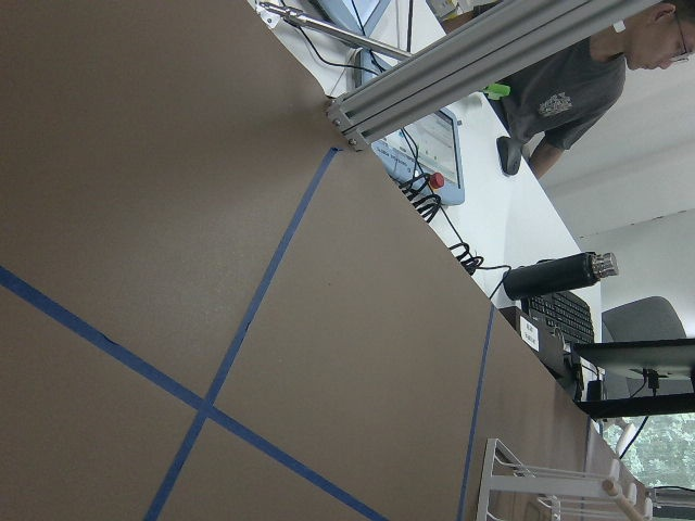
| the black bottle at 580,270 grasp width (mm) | 66 |
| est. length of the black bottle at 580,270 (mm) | 226 |
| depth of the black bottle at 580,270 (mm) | 1026 |
